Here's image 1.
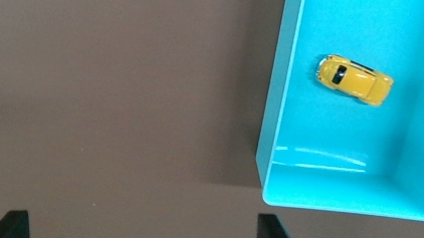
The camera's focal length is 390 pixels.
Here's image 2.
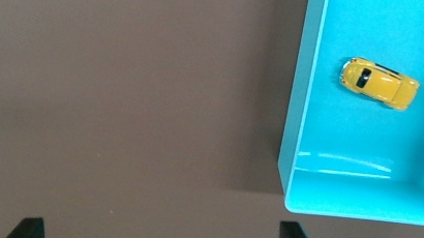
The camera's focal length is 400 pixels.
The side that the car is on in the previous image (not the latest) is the right.
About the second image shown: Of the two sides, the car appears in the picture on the right.
